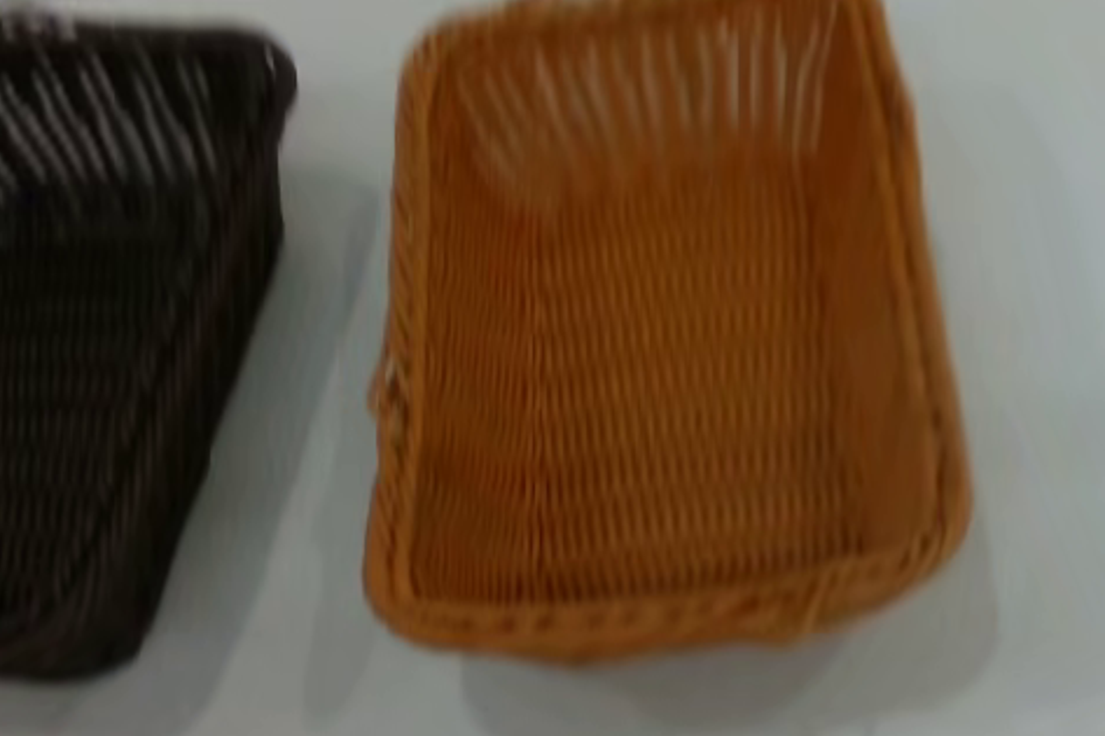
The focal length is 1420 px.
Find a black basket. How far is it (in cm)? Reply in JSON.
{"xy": [122, 195], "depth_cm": 66.5}
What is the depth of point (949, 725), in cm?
48.7
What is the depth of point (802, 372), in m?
0.557
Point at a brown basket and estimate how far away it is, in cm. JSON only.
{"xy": [669, 417], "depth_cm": 55.7}
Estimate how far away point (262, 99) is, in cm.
58.1
